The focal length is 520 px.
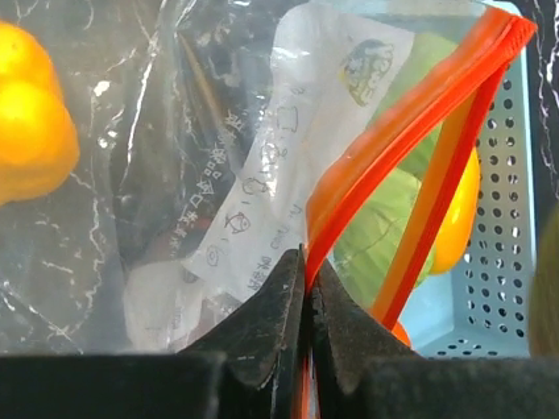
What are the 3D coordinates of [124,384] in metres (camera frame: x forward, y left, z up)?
(0.033, 0.010, -0.011)

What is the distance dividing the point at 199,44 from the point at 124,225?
0.121 metres

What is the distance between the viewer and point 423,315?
17.97 inches

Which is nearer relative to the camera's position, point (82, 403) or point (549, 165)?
point (82, 403)

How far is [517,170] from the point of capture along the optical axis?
1.312 ft

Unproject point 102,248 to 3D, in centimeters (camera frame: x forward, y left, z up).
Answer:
(30.3, 10.1, -2.2)

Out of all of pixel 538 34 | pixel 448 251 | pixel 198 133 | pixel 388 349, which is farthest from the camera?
pixel 538 34

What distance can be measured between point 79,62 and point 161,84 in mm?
47

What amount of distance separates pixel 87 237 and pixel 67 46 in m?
0.105

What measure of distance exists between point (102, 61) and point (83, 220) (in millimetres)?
90

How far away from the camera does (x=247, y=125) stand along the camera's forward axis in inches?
12.99

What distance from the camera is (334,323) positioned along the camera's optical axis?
0.091 m

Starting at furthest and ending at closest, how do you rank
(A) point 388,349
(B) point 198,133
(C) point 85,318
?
(B) point 198,133, (C) point 85,318, (A) point 388,349

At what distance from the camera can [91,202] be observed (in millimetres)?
298

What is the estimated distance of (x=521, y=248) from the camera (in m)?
0.412

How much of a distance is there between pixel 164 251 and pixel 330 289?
22.8 cm

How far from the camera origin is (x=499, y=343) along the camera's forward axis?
445 millimetres

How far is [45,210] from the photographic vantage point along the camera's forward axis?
0.936 ft

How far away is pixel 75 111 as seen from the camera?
28.8cm

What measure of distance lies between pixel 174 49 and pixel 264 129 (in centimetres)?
7.2

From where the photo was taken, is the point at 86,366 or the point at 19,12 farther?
the point at 19,12

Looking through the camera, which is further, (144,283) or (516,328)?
(516,328)

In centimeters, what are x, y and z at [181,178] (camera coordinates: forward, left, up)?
(32.5, 6.0, 1.9)
